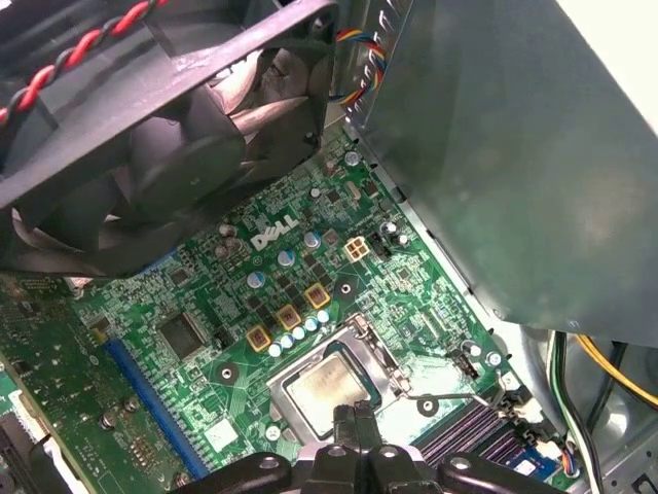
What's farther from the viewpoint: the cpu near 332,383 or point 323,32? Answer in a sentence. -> The cpu near 332,383 is the more distant one.
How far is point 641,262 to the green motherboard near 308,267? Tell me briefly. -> 14.5 centimeters
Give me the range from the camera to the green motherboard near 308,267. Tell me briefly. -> Roughly 21.7 centimeters from the viewpoint.
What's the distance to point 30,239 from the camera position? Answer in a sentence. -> Point 30,239 sits about 10.5 centimeters away.
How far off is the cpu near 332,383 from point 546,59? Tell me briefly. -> Looks like 16.6 centimeters.
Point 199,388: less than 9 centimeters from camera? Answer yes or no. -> No.
